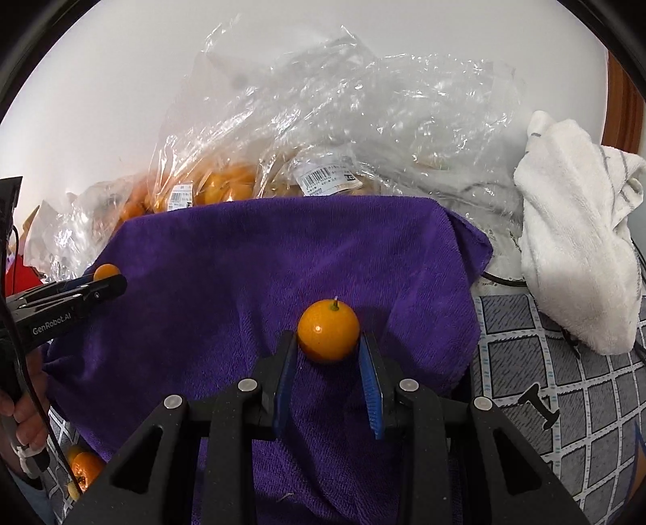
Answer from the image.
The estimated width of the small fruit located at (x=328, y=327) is three centimetres.
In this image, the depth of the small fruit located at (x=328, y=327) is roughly eleven centimetres.
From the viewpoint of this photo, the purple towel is eighteen centimetres away.
